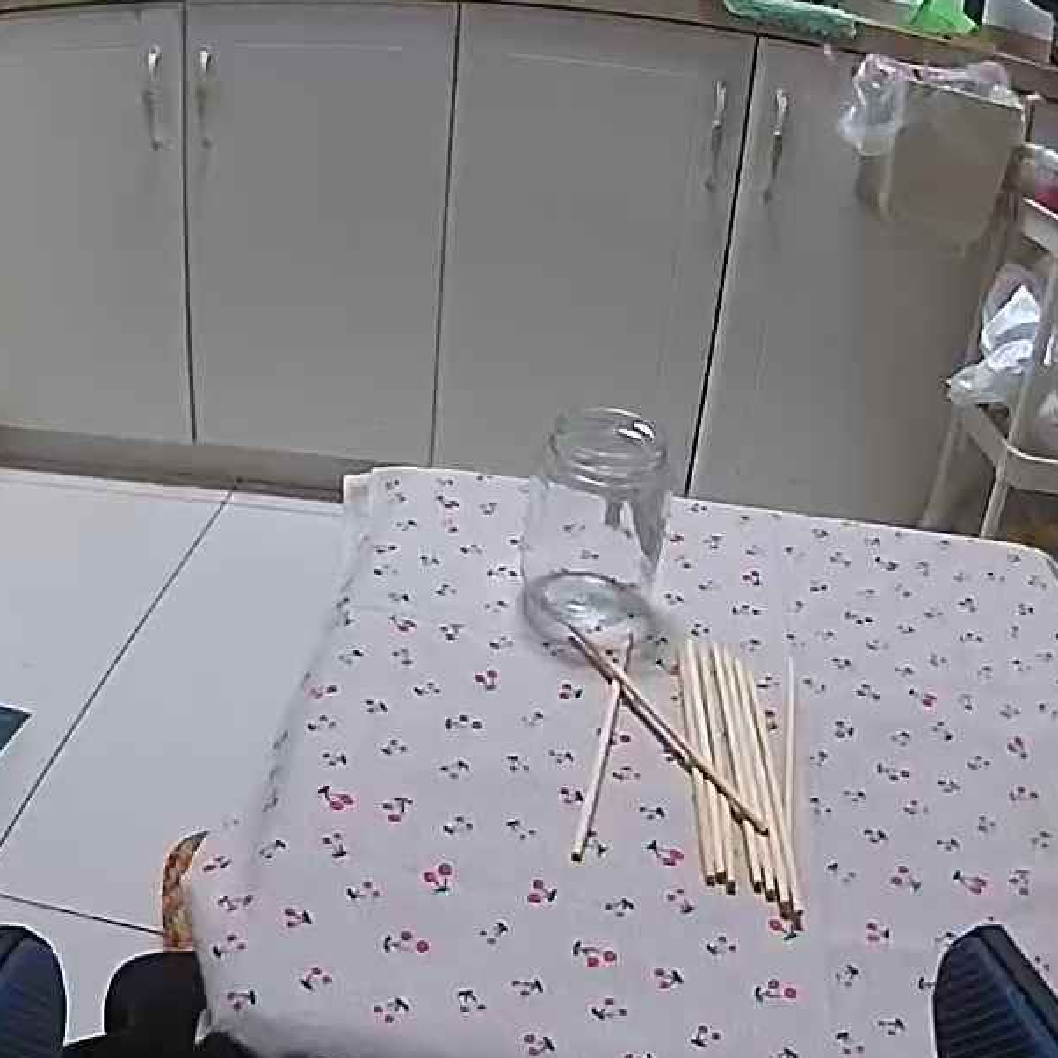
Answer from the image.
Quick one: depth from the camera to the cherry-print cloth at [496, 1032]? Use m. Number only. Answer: 0.431
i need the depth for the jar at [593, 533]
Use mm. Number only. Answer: 673
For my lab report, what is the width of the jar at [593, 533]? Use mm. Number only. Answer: 89
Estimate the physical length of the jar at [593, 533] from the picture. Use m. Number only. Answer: 0.146
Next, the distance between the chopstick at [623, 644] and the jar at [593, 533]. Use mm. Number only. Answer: 77
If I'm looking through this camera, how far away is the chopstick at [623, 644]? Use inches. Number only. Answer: 27.5
